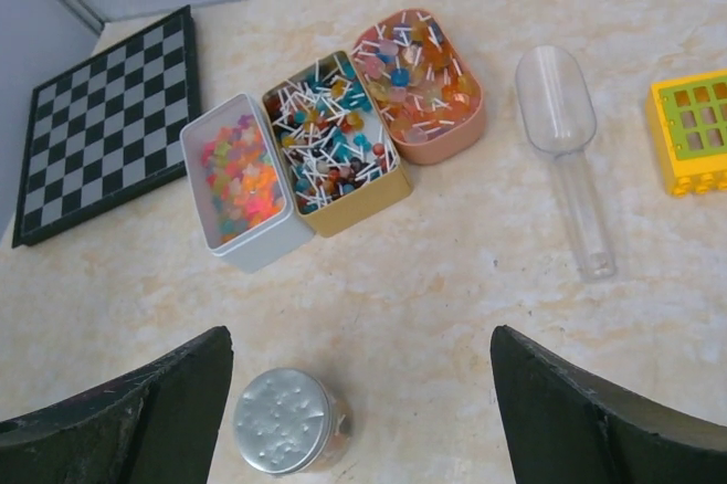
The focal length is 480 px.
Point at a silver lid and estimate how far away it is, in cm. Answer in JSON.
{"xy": [284, 409], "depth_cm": 38.4}
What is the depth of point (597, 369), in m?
0.380
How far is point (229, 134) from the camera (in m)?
0.587
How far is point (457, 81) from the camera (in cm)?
49.9
